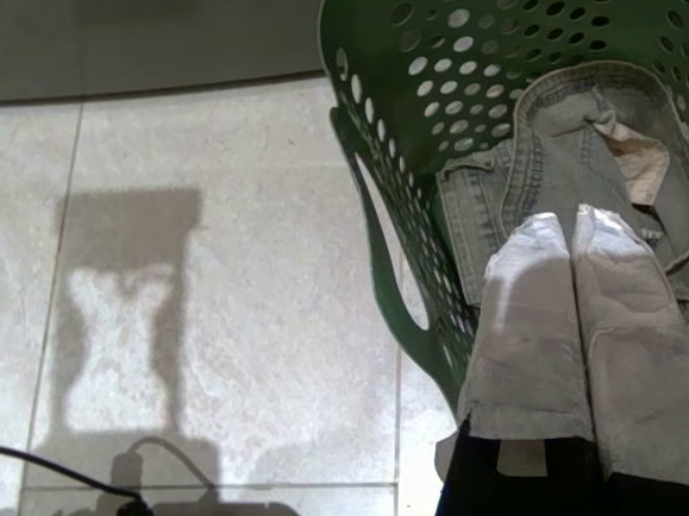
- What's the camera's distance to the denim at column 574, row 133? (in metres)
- About 0.643 metres.
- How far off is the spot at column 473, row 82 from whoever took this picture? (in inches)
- About 24.4 inches.
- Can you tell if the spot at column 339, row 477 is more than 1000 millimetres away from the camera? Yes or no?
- No.
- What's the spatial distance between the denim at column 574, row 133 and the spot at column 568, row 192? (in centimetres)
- About 7.3 centimetres.
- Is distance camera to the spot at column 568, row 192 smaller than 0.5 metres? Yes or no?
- No.
